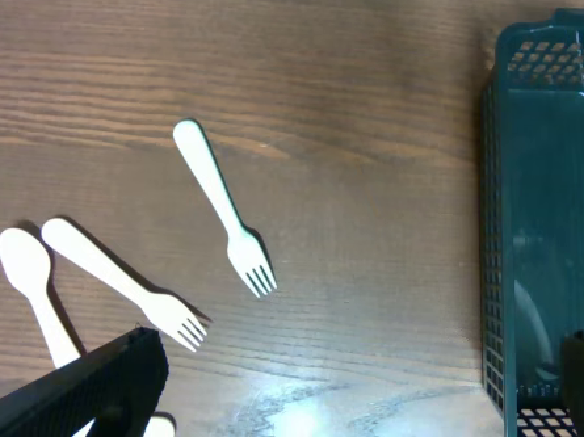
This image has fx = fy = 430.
Question: You're trying to reach the white fork @ 244,251. Move left or right?
Answer: Left, no doubt.

Question: what depth is the white fork @ 244,251 at
Answer: Roughly 34.5cm from the viewpoint.

